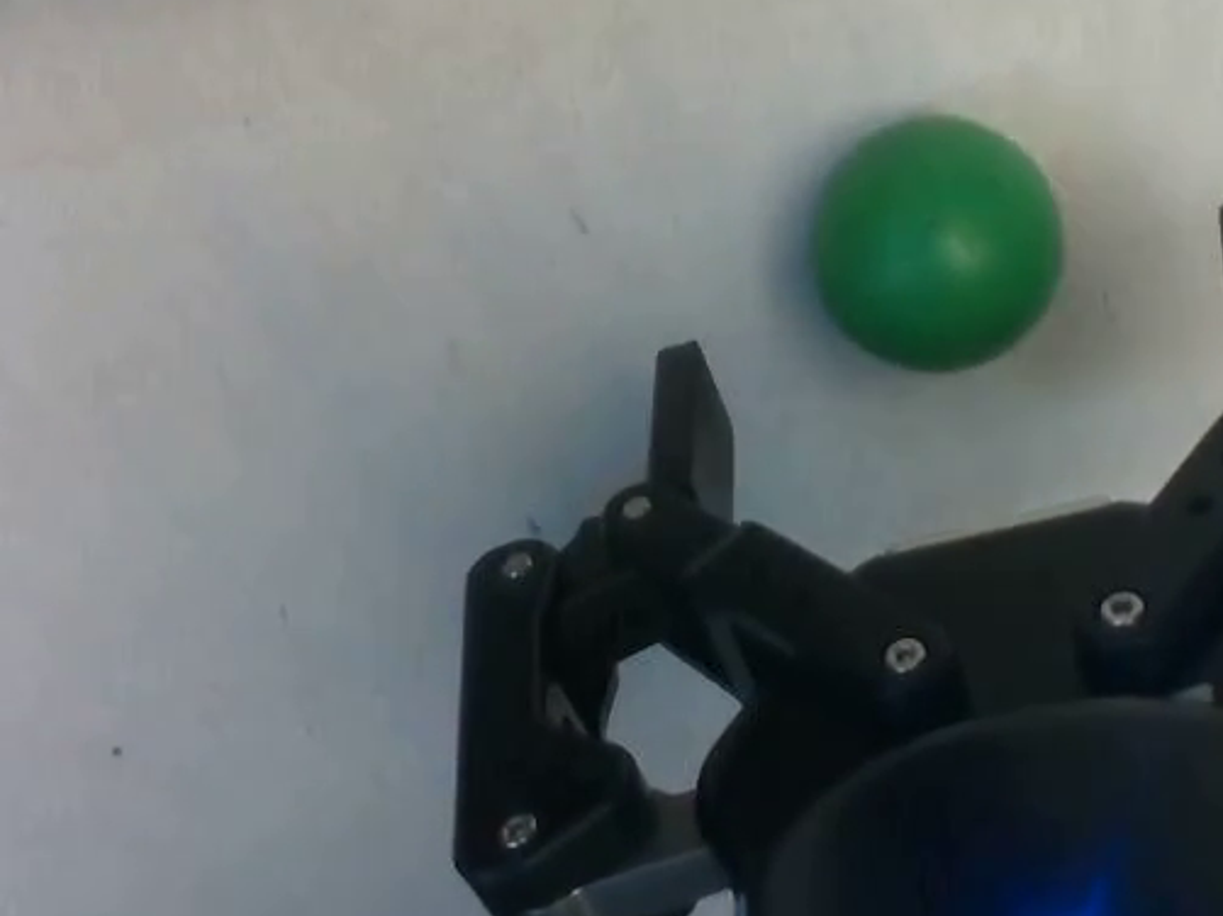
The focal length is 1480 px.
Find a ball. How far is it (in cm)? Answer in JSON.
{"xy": [939, 239], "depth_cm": 23.8}
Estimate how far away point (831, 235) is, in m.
0.25
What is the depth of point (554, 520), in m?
0.31
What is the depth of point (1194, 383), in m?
0.30
